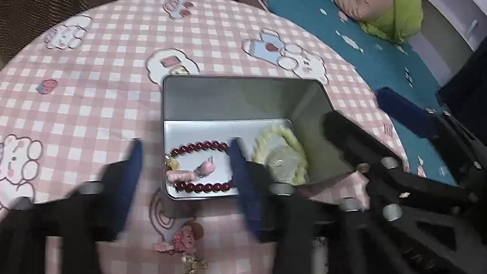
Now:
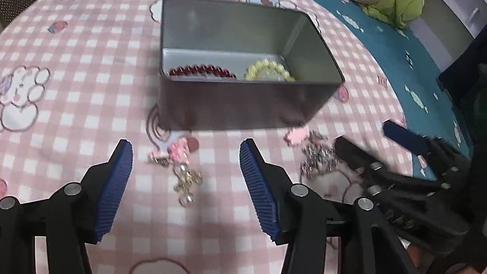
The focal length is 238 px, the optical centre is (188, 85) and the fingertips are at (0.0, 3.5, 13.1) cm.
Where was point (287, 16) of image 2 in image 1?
[299, 85]
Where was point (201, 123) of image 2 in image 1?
[206, 210]
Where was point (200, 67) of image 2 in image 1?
[204, 144]
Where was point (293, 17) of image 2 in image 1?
[304, 85]
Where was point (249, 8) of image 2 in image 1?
[256, 80]
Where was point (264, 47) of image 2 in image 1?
[272, 113]
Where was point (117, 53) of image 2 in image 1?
[113, 124]
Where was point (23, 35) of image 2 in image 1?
[11, 93]
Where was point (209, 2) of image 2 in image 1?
[212, 79]
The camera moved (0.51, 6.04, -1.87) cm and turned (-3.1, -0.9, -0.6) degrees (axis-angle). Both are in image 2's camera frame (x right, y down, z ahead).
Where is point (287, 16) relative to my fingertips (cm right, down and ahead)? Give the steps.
Match in image 1: (299, 85)
Lens distortion: too large to triangulate
Estimated depth ≈ 22.3 cm
Right of the camera ≈ 10.3 cm
Down from the camera ≈ -7.1 cm
Offset = (right, down, depth) - fingertips = (10.3, -7.1, 22.3) - (0.0, 3.5, 13.1) = (10.3, -10.6, 9.2) cm
Between the fingers? no
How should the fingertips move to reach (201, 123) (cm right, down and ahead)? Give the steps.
Match in image 1: (206, 210)
Lens distortion: too large to triangulate
Estimated depth ≈ 19.1 cm
Right of the camera ≈ 1.1 cm
Down from the camera ≈ 3.2 cm
Offset = (right, down, depth) - fingertips = (1.1, 3.2, 19.1) - (0.0, 3.5, 13.1) = (1.1, -0.3, 6.0) cm
Between the fingers? no
